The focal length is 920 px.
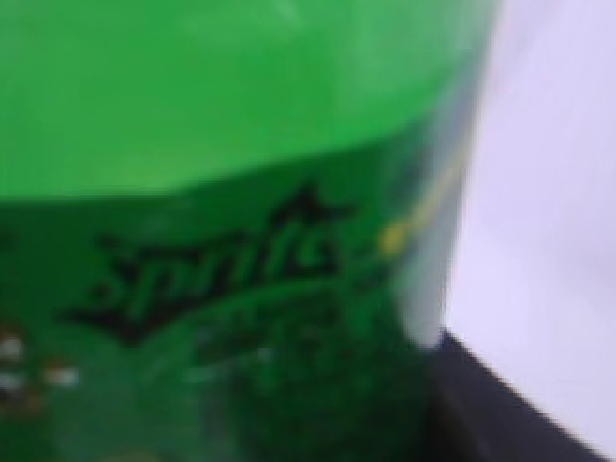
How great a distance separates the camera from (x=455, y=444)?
0.085 metres

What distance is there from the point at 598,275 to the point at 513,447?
1.107 feet

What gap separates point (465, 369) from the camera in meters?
0.098

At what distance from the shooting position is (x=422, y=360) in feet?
0.327

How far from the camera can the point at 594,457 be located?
0.270ft

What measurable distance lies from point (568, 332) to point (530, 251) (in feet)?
0.126

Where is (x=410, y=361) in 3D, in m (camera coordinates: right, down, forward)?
(0.011, 0.014, 0.100)

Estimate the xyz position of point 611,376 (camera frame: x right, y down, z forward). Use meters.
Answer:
(0.115, 0.055, 0.377)

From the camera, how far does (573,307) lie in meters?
0.397

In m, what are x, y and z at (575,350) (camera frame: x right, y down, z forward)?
(0.104, 0.046, 0.382)

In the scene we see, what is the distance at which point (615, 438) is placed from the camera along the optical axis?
357mm

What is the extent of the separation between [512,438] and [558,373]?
0.977 feet

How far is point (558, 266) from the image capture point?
0.406m

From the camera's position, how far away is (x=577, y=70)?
0.404m

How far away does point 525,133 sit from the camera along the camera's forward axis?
420 millimetres
